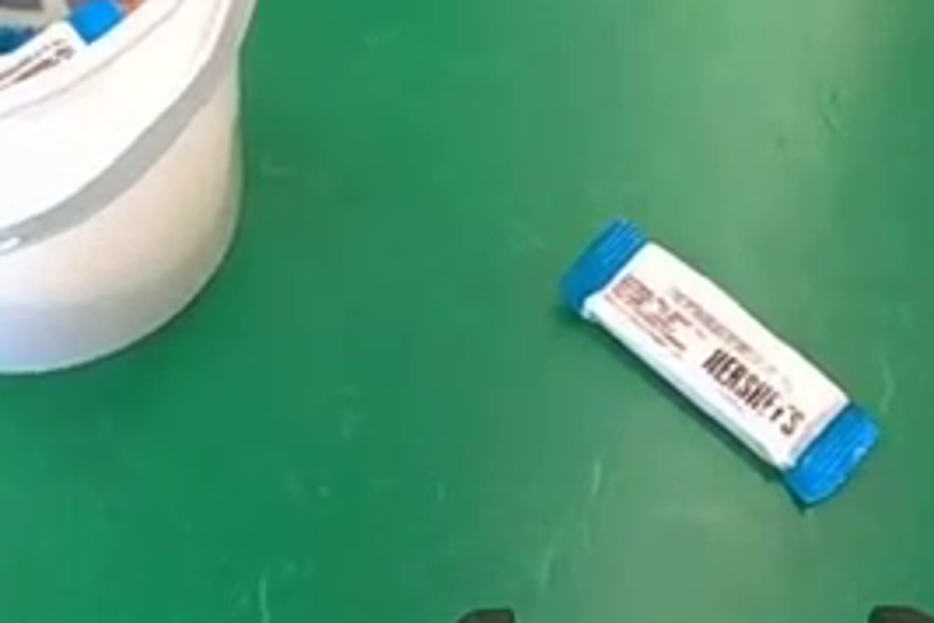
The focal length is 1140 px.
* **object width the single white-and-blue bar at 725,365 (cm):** 3
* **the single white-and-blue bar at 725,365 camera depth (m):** 0.31
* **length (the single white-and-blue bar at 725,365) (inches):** 4
